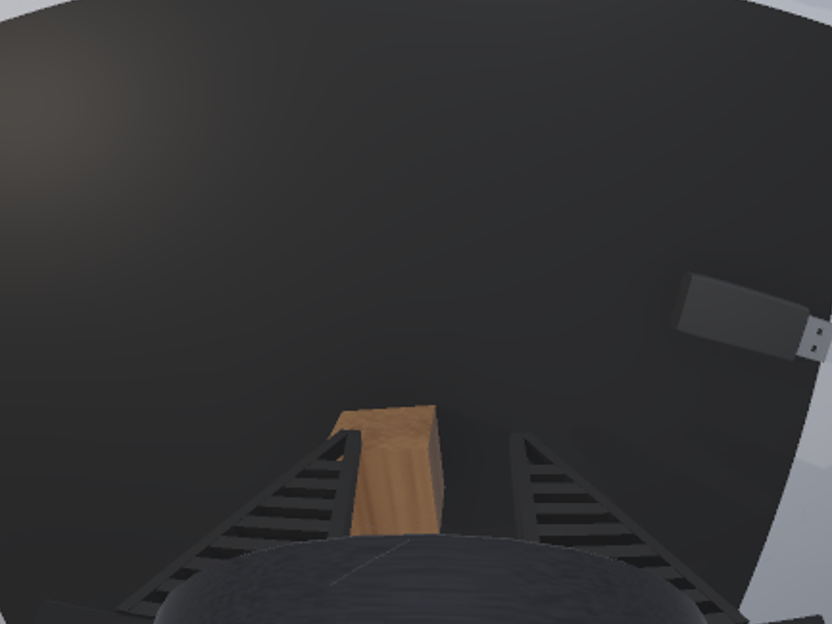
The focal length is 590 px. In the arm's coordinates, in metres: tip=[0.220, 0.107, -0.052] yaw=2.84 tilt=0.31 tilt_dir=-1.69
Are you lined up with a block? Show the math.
Block: pixel (396, 471)
Where the gripper would land: (446, 365)
Gap right in the image ≈ -0.011 m
Gap up in the image ≈ -0.019 m
Image right, in the arm's axes = (cos(yaw), sin(yaw)) = (cos(2.84), sin(2.84)) = (-0.955, 0.297)
Image up, in the arm's axes = (-sin(yaw), cos(yaw)) = (-0.297, -0.955)
Move = gap right × image right + gap up × image up = -0.011 × (-0.955, 0.297) + (-0.019) × (-0.297, -0.955) = (0.016, 0.015) m
New position = tip + move = (0.220, 0.107) + (0.016, 0.015) = (0.236, 0.122) m
Distance to move = √(0.016² + 0.015²) = 0.022 m
Lined up (within 0.02 m)? 0.022 ≥ 0.02, so no
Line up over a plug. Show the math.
Plug: pixel (748, 319)
Where the gripper would land: (446, 365)
Gap right in the image ≈ 0.083 m
Gap up in the image ≈ 0.020 m
Image right, in the arm's axes = (cos(yaw), sin(yaw)) = (cos(2.84), sin(2.84)) = (-0.955, 0.297)
Image up, in the arm's axes = (-sin(yaw), cos(yaw)) = (-0.297, -0.955)
Move = gap right × image right + gap up × image up = 0.083 × (-0.955, 0.297) + 0.020 × (-0.297, -0.955) = (-0.085, 0.006) m
New position = tip + move = (0.220, 0.107) + (-0.085, 0.006) = (0.135, 0.113) m
Distance to move = √((-0.085)² + 0.006²) = 0.085 m
Already lined up (within 0.02 m)? 0.085 ≥ 0.02, so no
